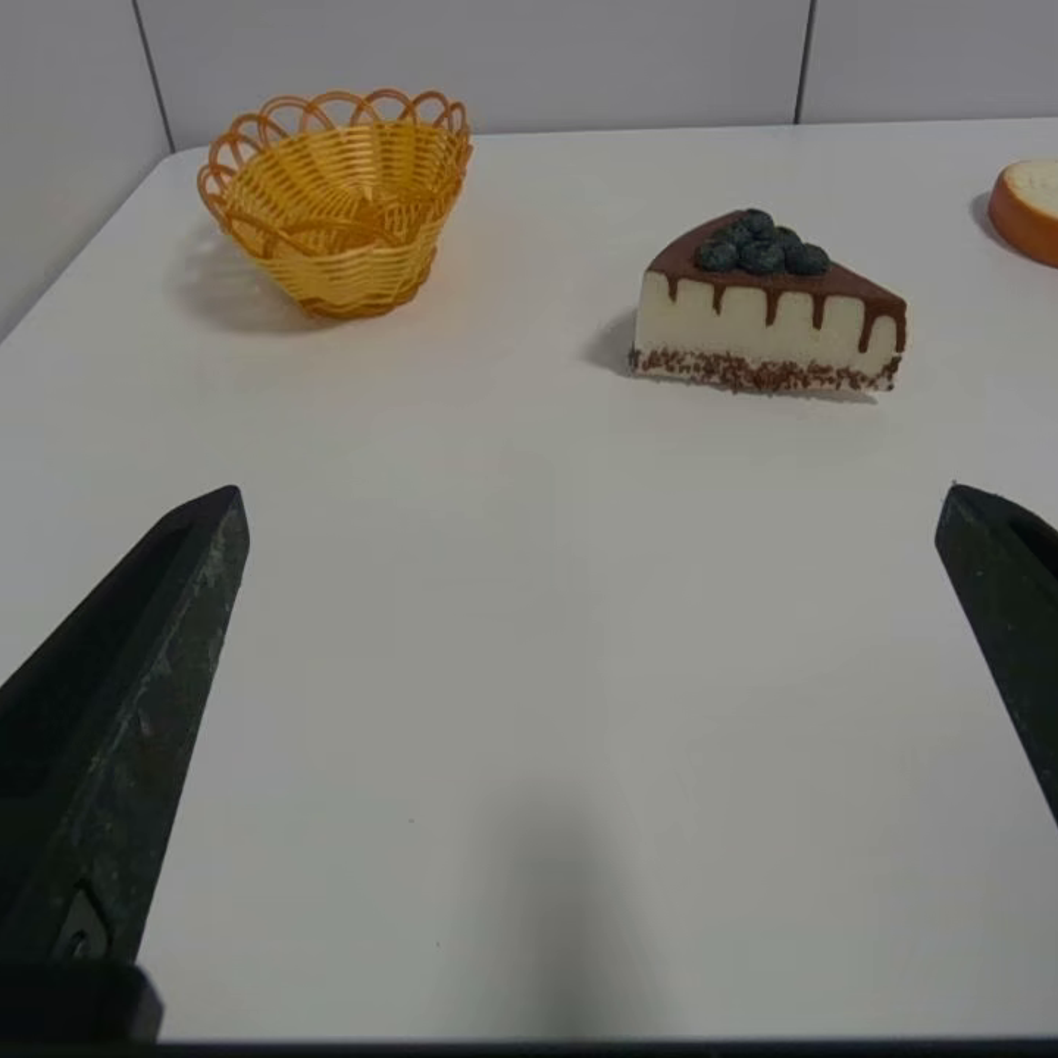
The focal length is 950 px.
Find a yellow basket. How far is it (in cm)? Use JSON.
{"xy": [328, 193], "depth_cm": 48.6}
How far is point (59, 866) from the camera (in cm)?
7.1
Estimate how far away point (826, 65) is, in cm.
57.5
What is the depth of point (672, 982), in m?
0.194
